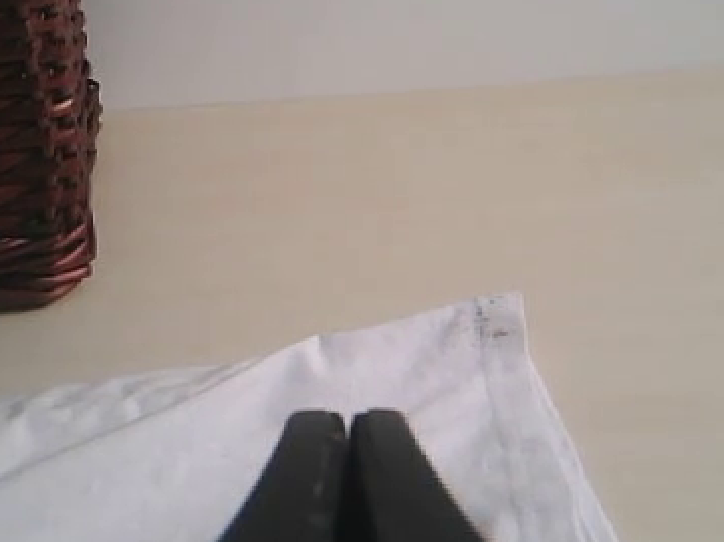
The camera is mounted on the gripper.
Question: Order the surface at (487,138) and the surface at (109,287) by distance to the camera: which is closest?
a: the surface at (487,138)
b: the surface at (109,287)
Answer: b

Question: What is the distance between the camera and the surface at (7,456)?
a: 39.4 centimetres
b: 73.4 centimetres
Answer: a

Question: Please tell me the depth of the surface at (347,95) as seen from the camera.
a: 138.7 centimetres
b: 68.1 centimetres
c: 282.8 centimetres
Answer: b

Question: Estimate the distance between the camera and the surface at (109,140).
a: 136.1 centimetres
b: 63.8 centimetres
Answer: b

